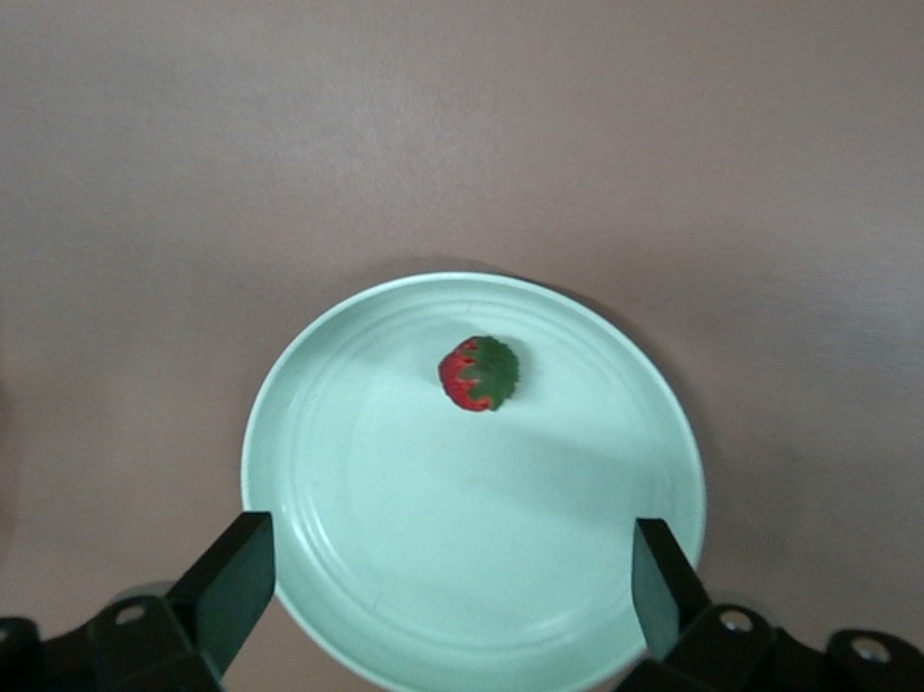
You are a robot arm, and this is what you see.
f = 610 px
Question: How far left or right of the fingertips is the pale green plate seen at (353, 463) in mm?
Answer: left: 54

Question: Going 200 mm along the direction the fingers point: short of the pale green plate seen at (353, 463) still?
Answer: No.

